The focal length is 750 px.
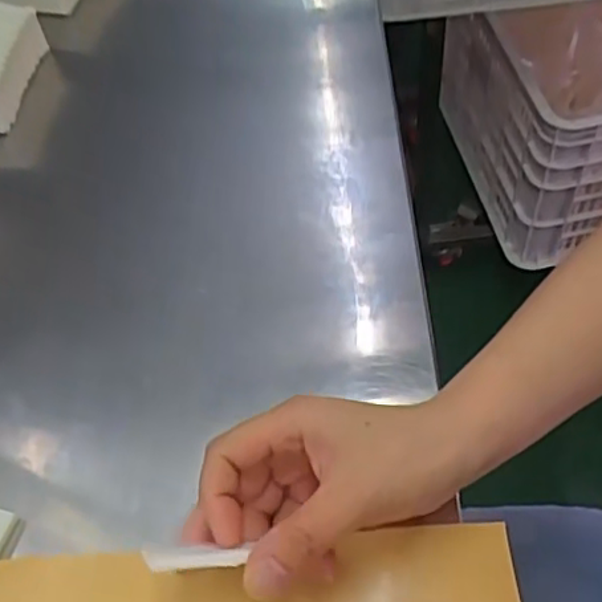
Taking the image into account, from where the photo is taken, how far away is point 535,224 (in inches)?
43.96

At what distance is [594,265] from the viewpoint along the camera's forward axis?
40.6 cm

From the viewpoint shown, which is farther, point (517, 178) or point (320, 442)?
point (517, 178)

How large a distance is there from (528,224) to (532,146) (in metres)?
0.141

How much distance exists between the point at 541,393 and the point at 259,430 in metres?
0.140

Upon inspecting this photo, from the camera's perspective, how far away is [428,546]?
37.2cm

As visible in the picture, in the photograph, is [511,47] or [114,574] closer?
[114,574]

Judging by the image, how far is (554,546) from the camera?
534 mm

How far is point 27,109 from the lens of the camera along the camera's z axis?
2.052ft

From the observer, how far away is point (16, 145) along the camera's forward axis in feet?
2.000

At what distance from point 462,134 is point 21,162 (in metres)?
0.900

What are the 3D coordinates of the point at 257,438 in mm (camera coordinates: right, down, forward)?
(-20, 63, 335)

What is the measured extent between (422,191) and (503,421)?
4.106 feet

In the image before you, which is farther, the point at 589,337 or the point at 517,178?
the point at 517,178

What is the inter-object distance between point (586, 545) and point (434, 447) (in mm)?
275

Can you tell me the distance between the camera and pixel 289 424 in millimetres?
336

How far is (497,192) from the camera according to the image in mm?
1186

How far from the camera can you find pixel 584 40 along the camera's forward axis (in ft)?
3.607

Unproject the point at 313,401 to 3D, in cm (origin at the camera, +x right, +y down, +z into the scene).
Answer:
(0.6, 4.8, 34.9)

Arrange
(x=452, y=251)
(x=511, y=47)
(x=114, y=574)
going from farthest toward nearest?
(x=452, y=251), (x=511, y=47), (x=114, y=574)

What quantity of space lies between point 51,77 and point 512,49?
692mm

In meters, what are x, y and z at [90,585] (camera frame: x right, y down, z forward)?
(-0.108, 0.146, 0.367)

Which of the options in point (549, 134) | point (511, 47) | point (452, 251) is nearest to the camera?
point (549, 134)
